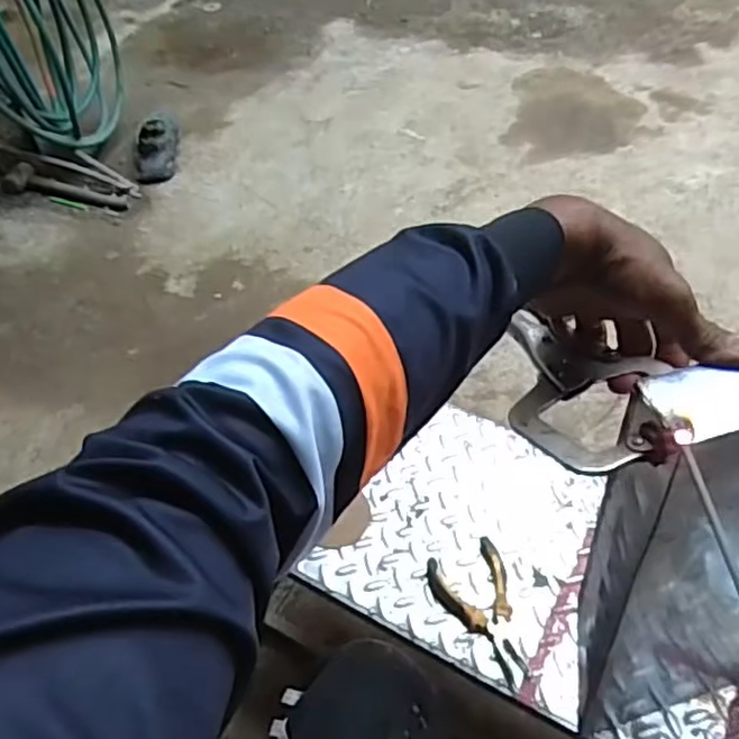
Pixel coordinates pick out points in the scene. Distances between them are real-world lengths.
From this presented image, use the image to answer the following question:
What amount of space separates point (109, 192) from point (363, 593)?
1.387 metres

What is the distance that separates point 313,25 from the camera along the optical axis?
2464 mm

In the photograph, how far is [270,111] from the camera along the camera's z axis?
2.055 meters

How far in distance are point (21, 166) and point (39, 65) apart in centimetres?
30.9

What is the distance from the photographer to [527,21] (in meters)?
2.297

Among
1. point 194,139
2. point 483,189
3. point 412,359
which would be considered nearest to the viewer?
point 412,359

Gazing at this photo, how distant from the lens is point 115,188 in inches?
71.18

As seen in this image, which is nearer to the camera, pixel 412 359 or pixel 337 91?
pixel 412 359

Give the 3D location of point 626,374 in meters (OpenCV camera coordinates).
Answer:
(0.163, 0.003, 0.455)

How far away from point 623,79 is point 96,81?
1481mm

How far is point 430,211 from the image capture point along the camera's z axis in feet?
5.617

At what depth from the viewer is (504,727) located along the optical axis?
3.092 ft

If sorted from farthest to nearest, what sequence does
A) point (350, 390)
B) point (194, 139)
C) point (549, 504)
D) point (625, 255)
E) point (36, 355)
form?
point (194, 139), point (36, 355), point (549, 504), point (625, 255), point (350, 390)

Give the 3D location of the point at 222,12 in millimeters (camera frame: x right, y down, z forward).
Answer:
(-531, -1292, 2592)

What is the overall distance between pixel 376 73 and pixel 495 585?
5.763ft

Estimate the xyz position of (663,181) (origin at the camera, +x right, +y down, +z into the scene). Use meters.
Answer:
(0.703, -0.450, 1.712)

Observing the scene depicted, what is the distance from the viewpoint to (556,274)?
0.385 m

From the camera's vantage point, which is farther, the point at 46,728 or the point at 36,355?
the point at 36,355

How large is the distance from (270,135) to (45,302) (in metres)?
0.773

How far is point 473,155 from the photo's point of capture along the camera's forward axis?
1.833 metres

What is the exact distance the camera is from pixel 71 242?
5.543 feet

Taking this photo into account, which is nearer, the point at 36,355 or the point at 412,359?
the point at 412,359

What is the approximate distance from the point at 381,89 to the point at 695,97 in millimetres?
862
